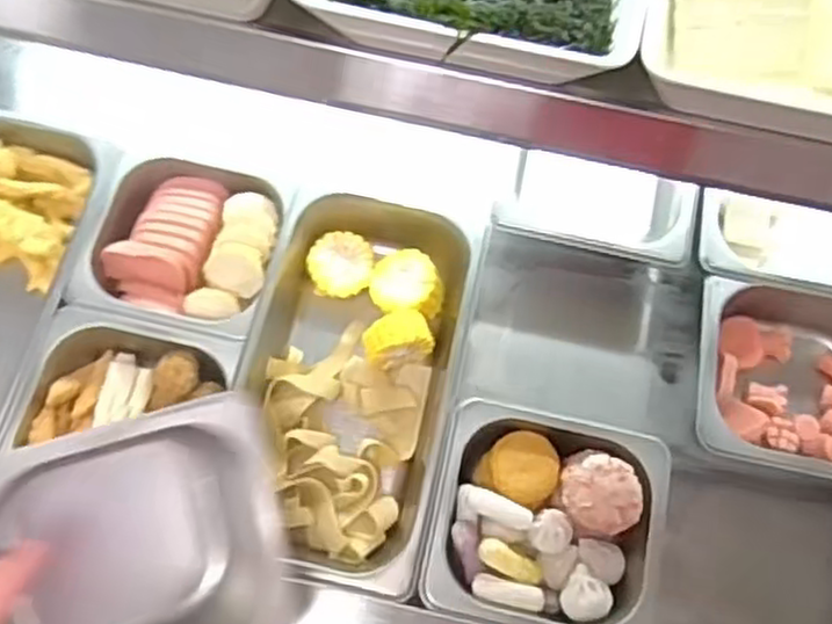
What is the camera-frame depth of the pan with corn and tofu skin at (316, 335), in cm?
71.0
